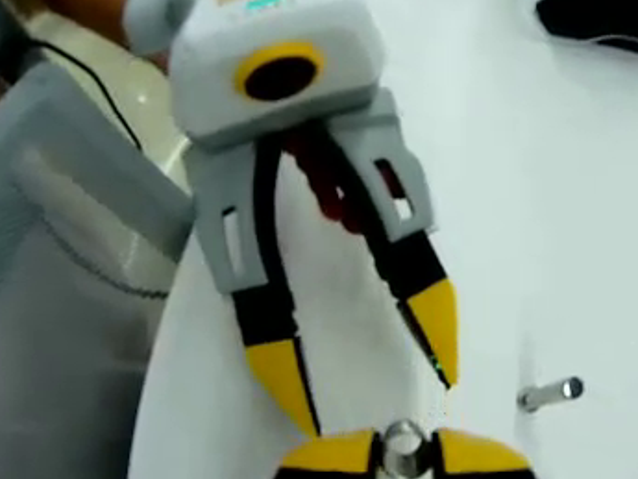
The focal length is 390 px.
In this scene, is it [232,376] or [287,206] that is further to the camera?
[287,206]

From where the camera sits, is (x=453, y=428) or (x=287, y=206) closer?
(x=453, y=428)

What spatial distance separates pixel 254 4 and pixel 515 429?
24.1 centimetres

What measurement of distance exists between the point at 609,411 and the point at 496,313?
105 millimetres

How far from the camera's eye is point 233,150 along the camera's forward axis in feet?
0.506

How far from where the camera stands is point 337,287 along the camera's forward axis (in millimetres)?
246

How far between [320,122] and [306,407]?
0.115 metres

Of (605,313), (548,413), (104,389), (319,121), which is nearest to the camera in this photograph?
(319,121)

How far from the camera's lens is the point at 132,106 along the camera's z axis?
161.6 cm

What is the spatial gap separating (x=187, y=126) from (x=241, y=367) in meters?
0.154

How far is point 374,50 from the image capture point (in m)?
0.117

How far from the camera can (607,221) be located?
246mm

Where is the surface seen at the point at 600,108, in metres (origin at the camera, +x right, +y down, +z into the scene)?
(0.282, -0.142, 0.309)

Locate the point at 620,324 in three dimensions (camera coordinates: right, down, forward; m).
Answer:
(0.206, 0.061, 0.206)

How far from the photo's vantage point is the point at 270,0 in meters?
0.093

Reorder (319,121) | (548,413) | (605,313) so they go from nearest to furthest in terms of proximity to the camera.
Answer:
(319,121) < (548,413) < (605,313)

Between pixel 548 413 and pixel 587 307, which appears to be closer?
pixel 548 413

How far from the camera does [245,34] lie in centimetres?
9.4

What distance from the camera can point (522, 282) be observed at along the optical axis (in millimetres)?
233

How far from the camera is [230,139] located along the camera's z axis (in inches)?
5.81

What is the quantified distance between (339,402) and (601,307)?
0.623 ft

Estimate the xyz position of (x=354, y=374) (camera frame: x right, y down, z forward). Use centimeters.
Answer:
(1.8, 7.9, 21.8)

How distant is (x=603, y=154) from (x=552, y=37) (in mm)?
204
